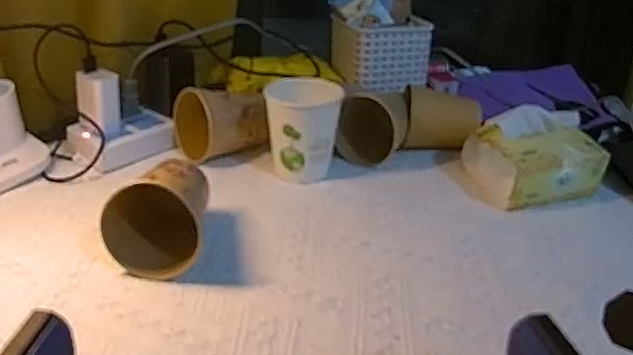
**If the white cup located at (302,109) were in the middle of the frame, which direction, right or left, would the camera turn to put the brown paper cup located at (153,218) there instead?**
left

**If the brown paper cup located at (153,218) is pushed straight away from the white cup located at (302,109), which way does the brown paper cup located at (153,218) slide in the image, right or left?**
left

